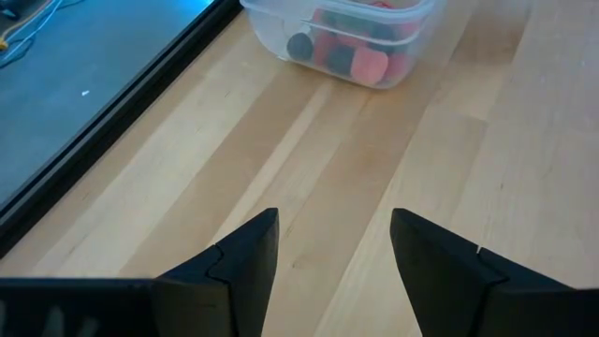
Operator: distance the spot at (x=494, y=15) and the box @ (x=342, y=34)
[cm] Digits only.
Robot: 18.9
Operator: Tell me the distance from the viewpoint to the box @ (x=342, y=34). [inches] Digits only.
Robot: 8.8
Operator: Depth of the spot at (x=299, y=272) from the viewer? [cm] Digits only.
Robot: 20.1
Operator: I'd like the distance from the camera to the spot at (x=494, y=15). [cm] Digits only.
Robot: 30.1
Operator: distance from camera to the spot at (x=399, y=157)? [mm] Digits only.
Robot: 235
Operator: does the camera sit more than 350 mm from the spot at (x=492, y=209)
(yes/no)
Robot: No.
